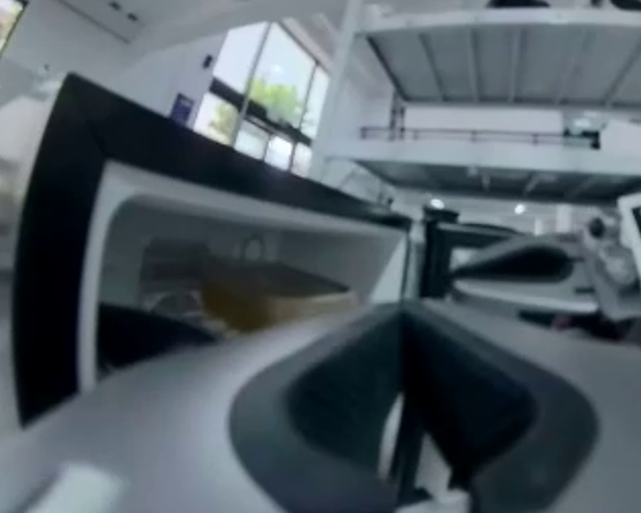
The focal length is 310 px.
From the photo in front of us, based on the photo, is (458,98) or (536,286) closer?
(536,286)

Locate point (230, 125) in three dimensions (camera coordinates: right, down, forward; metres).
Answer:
(-1.497, -1.979, 4.616)

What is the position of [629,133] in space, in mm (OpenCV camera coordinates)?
(4404, -1434, 2755)

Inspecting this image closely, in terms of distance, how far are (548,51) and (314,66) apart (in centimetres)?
534.6

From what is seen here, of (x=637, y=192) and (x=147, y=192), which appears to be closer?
(x=147, y=192)

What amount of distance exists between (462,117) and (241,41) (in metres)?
3.68

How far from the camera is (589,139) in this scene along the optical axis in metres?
4.65

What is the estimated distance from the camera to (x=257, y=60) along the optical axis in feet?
14.15

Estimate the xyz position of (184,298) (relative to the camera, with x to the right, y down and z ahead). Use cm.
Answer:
(-15.6, 5.2, 36.9)

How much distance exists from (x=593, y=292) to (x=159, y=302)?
15.81 inches

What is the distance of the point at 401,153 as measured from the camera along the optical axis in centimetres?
73.5

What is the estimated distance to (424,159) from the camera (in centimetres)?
70.6

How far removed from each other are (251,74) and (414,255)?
503.0 centimetres

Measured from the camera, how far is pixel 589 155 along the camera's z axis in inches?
19.71

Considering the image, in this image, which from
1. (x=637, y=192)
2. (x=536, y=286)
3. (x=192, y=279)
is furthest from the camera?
(x=637, y=192)

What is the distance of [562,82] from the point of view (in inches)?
30.22

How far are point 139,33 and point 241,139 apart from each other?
2.28 meters

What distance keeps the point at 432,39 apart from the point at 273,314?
955 millimetres

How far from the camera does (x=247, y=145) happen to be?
16.495ft

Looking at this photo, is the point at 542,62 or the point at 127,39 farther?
the point at 127,39

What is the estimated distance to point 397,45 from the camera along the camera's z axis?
840 millimetres

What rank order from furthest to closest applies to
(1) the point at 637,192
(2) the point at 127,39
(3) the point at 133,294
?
1. (2) the point at 127,39
2. (1) the point at 637,192
3. (3) the point at 133,294

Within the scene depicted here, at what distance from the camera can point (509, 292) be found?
7.29 inches
